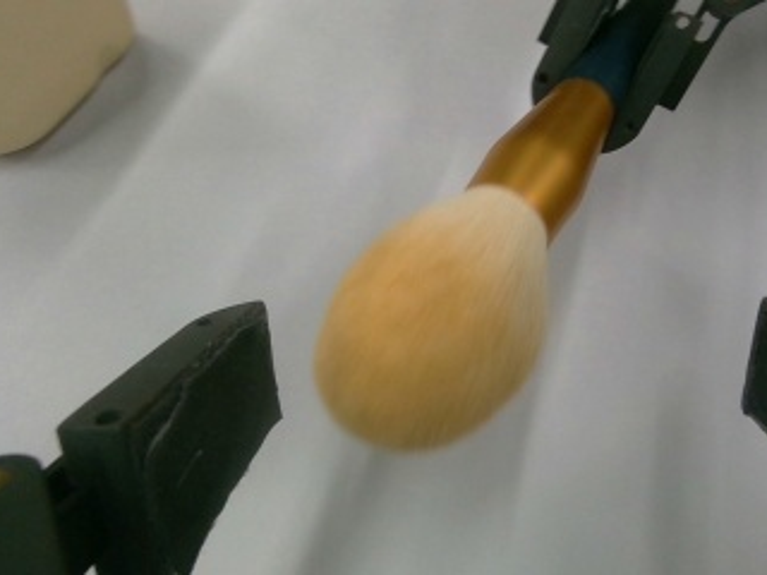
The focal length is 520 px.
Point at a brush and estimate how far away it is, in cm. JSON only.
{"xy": [430, 339], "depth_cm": 9.4}
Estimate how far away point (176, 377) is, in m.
0.067
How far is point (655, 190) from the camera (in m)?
0.212
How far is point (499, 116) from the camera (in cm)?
21.6
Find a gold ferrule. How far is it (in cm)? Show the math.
Pixel: (540, 161)
Endpoints: (517, 123), (588, 173)
Size in the image = √((588 − 517)² + (173 − 123)²) = 87 px
Physical size ≈ 1.8 cm
Distance = focal length × physical size ÷ size in the image = 520 × 1.8 ÷ 87 = 10.8 cm
